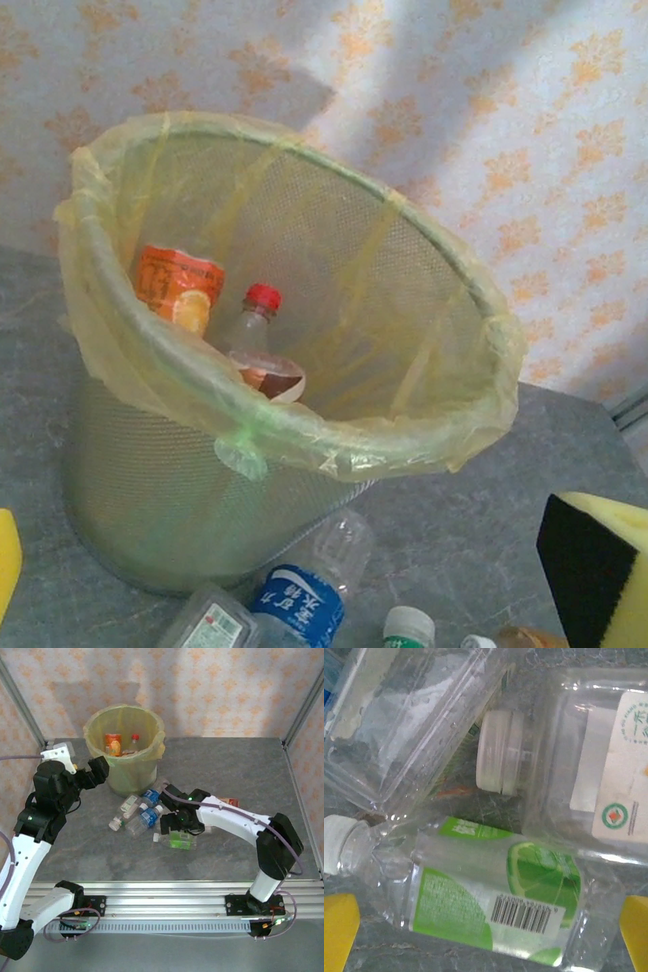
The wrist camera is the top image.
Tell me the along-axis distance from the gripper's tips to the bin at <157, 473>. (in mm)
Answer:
~158 millimetres
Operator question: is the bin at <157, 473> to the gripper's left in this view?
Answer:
Yes
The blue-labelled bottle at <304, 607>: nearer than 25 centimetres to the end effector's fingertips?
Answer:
No
